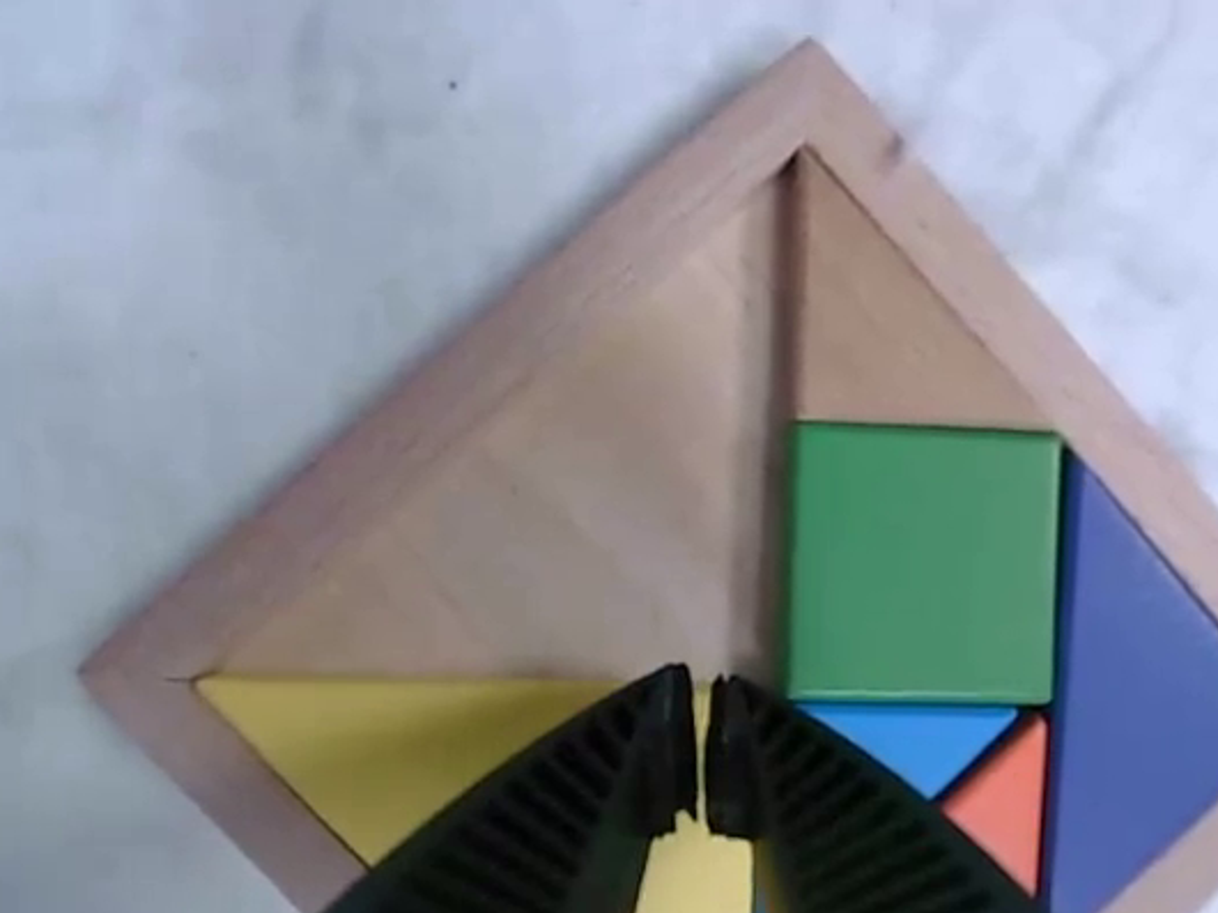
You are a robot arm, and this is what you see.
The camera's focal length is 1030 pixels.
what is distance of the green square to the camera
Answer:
I'd say 13.2 cm.
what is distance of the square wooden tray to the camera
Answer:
I'd say 13.4 cm.
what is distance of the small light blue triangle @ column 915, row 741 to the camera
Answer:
I'd say 13.3 cm.
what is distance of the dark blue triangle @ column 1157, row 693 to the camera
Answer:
I'd say 13.6 cm.
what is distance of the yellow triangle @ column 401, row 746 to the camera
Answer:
I'd say 13.2 cm.
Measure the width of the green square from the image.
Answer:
Something like 3.5 cm.
